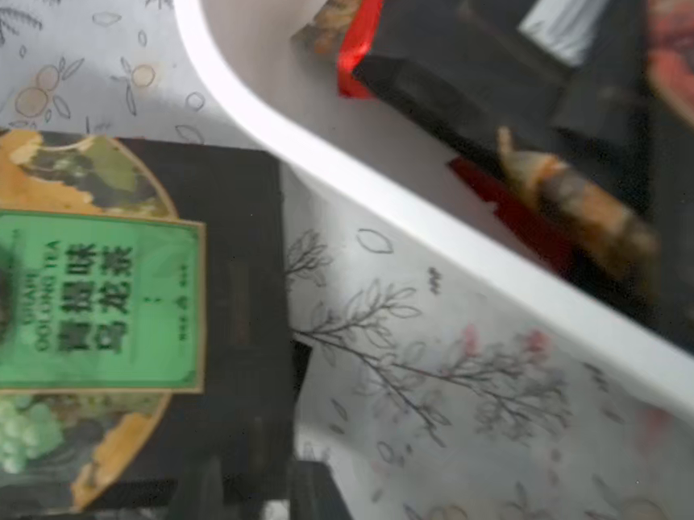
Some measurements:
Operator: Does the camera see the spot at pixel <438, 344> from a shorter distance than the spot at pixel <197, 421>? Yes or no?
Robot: No.
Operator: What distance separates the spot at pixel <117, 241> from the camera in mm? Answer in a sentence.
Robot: The camera is separated from the spot at pixel <117, 241> by 113 mm.
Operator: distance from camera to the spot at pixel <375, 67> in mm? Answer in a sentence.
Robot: Relative to the camera, the spot at pixel <375, 67> sits at a depth of 124 mm.
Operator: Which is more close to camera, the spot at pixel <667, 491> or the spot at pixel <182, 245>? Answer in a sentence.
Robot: In this photo, of the spot at pixel <667, 491> and the spot at pixel <182, 245>, the one closer to the camera is the spot at pixel <182, 245>.
